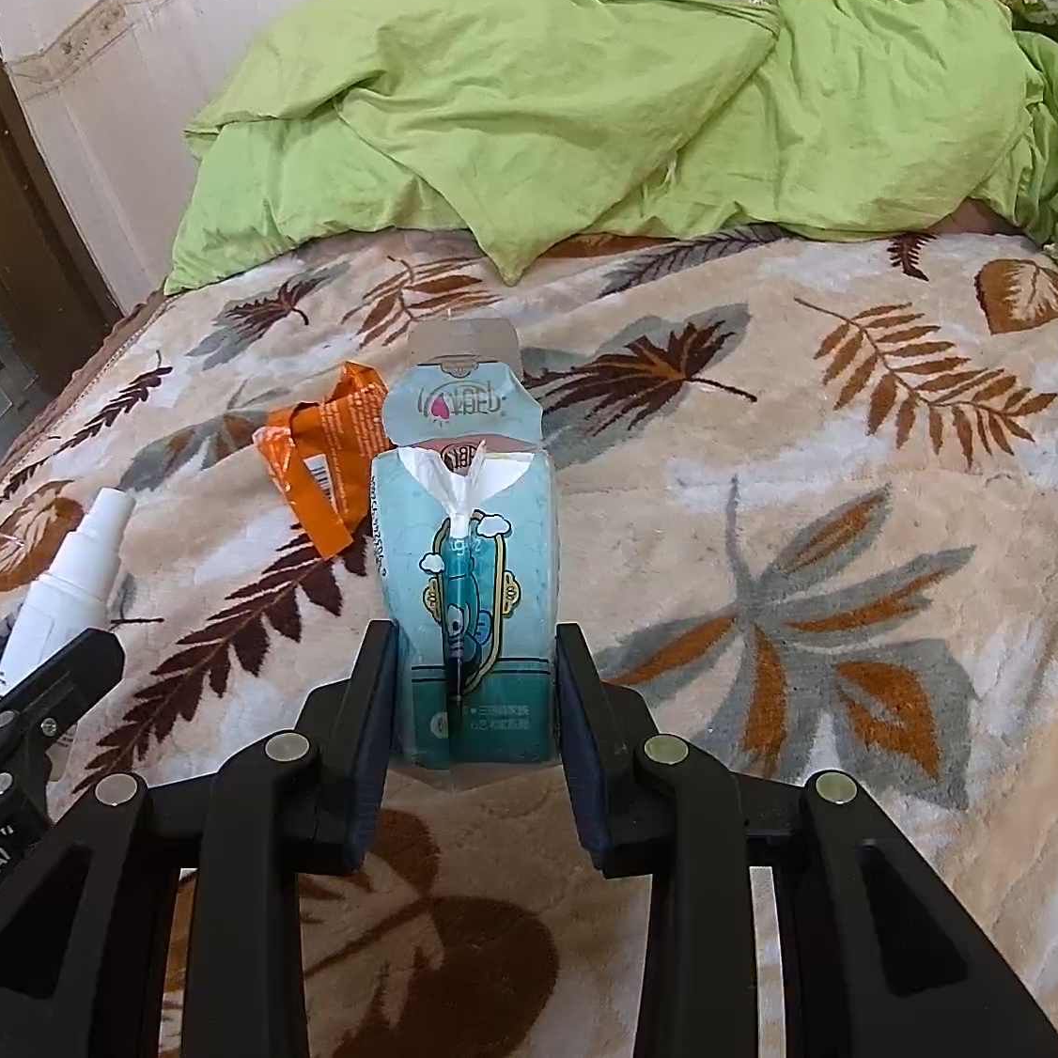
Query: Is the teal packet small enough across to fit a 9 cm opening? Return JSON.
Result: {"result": true}
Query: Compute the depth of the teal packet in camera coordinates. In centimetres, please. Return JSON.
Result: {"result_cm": 11.1}
